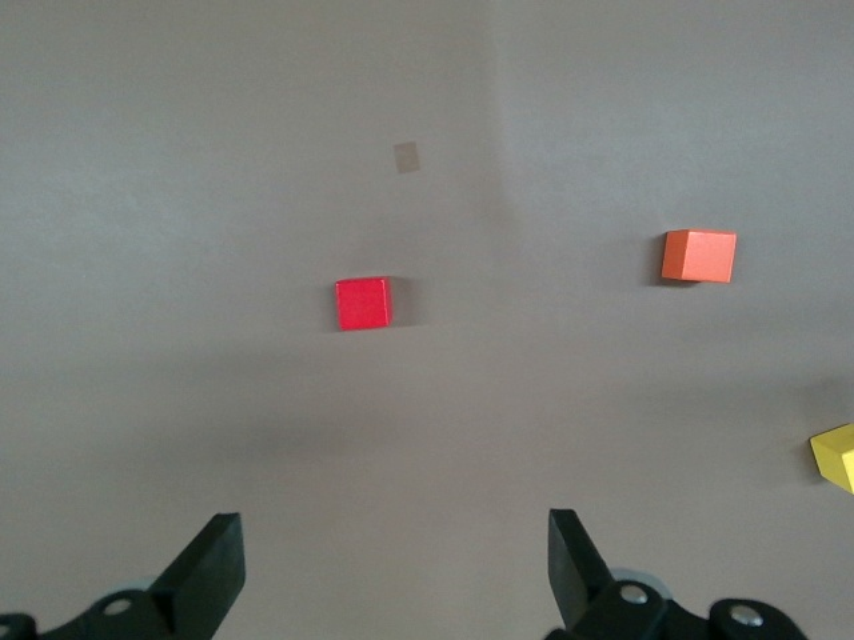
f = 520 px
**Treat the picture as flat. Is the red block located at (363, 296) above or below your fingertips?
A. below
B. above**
B.

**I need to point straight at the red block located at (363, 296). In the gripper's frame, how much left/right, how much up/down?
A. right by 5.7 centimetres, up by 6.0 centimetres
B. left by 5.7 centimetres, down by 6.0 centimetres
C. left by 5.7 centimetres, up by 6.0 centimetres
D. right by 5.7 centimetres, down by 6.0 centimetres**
C.

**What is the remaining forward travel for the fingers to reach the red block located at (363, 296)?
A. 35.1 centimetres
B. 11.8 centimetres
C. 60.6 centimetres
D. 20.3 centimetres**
A.

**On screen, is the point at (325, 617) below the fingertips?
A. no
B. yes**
B.

